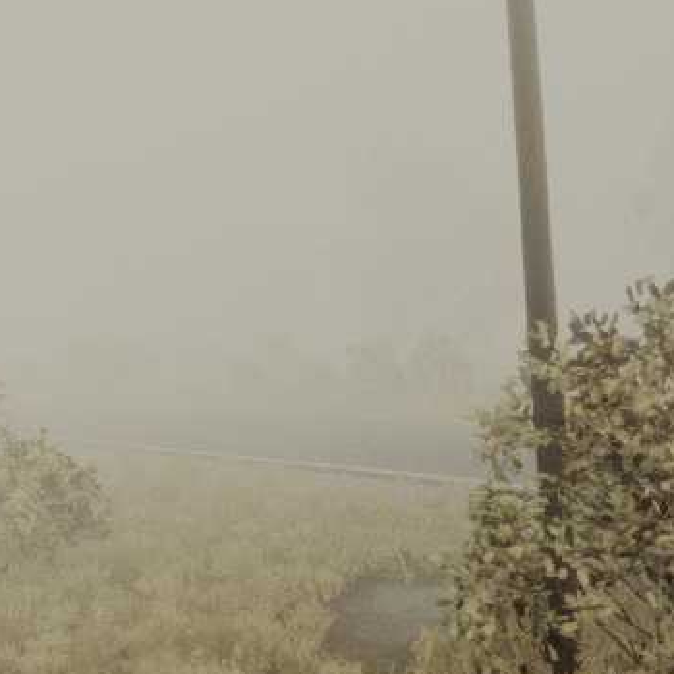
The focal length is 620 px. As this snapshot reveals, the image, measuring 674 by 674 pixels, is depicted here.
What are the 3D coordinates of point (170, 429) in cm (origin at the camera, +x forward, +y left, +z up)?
(2025, 548, -301)

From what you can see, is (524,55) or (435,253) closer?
(524,55)

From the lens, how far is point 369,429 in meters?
18.7

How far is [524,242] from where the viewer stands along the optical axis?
579cm

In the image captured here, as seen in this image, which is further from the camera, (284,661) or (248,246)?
(248,246)

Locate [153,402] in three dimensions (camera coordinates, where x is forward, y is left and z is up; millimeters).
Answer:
(31136, 9330, -3275)

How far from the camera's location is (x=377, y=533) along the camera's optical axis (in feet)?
32.9

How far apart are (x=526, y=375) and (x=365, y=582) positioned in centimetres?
424

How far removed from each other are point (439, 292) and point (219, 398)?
19.6 meters

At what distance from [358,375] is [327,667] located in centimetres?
2309

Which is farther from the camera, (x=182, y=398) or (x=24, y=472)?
(x=182, y=398)

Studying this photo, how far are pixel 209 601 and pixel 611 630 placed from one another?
4423mm

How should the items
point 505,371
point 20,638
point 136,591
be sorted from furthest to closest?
point 505,371
point 136,591
point 20,638

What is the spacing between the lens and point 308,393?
96.4 feet

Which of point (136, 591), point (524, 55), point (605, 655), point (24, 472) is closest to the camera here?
point (524, 55)

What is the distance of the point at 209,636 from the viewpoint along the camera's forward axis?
6.59 m
